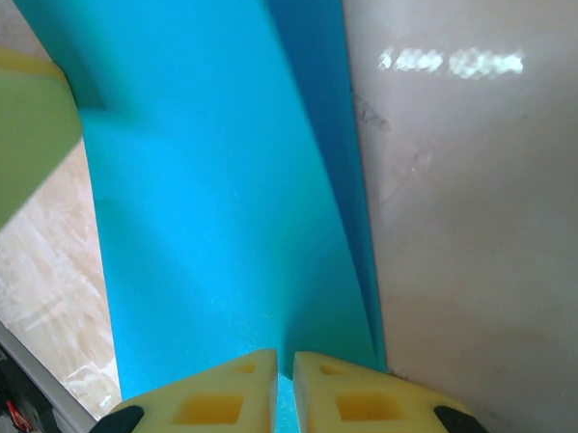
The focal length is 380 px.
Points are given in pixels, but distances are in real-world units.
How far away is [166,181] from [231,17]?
0.046 metres

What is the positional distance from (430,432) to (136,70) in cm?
10.0

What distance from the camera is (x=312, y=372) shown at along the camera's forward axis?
0.247 feet

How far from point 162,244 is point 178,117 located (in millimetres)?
41

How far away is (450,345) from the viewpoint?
0.065 metres

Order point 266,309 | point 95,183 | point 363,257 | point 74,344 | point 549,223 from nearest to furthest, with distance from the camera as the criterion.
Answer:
point 549,223, point 363,257, point 266,309, point 95,183, point 74,344

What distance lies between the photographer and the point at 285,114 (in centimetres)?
7.3

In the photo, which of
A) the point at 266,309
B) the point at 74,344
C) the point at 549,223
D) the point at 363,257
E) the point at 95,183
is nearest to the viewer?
the point at 549,223

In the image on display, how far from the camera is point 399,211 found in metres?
0.063

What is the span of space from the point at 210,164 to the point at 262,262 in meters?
0.026

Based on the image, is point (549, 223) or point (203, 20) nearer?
point (549, 223)

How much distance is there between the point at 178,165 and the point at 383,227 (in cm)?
5.7

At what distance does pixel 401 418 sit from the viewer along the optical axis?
6.2 cm

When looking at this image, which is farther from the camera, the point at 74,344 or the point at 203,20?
the point at 74,344

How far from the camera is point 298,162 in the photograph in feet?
0.245

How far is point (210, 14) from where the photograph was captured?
7.6cm

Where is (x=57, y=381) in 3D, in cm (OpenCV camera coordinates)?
(-16.3, 11.6, 26.2)

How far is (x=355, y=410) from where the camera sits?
0.232 ft

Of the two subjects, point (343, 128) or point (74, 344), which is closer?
point (343, 128)

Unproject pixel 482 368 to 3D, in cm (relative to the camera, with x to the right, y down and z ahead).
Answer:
(3.3, 2.6, 6.3)

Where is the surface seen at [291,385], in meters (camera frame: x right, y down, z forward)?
(0.001, 0.043, 0.096)

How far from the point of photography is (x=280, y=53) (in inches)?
2.74
